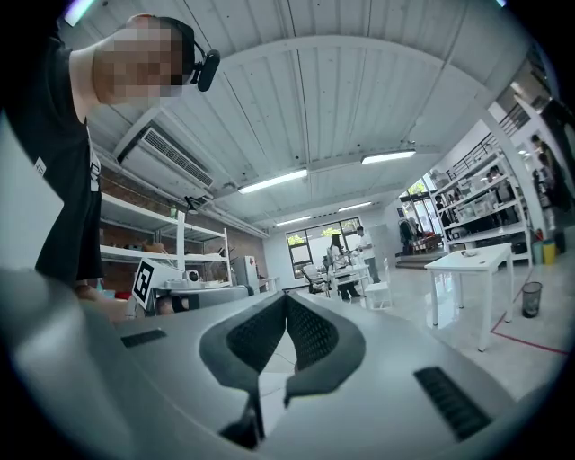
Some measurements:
pixel <217, 168> depth value ... 2.03 m
pixel <271, 231> depth value ... 5.33 m
pixel <314, 291> depth value ... 2.78 m
pixel <341, 128> depth value ... 1.67 m
pixel <394, 257> depth value ... 4.50 m
pixel <349, 241> depth value ... 4.85 m
pixel <394, 271> distance to camera ... 3.73 m
pixel <349, 241>–pixel <271, 231> distance ... 3.00 m
